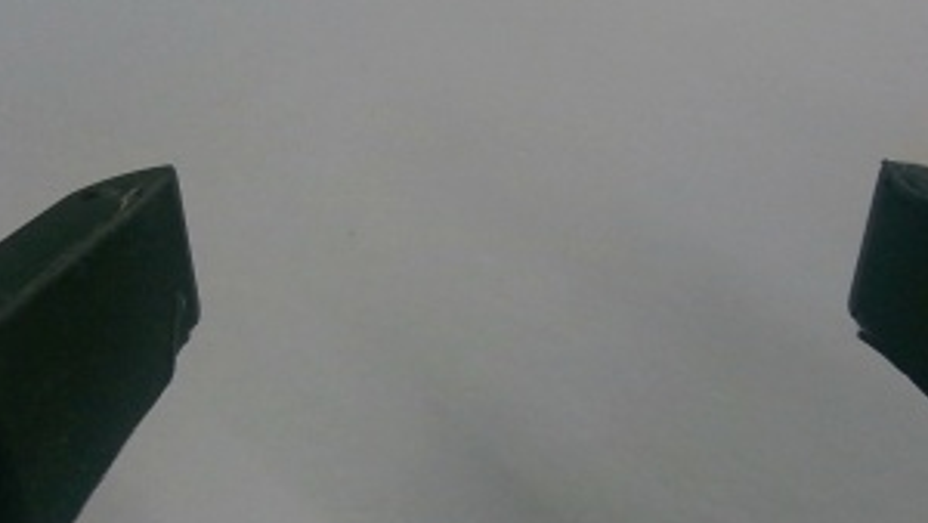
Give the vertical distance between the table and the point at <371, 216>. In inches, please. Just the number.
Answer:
0.0
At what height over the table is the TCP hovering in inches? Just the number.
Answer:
2.9
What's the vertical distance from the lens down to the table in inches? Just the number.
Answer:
6.3
